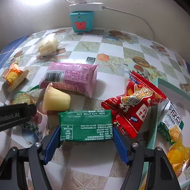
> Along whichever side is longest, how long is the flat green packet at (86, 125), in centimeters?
6.7cm
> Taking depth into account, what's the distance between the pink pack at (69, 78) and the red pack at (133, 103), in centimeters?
10.0cm
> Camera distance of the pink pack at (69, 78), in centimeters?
13.5cm
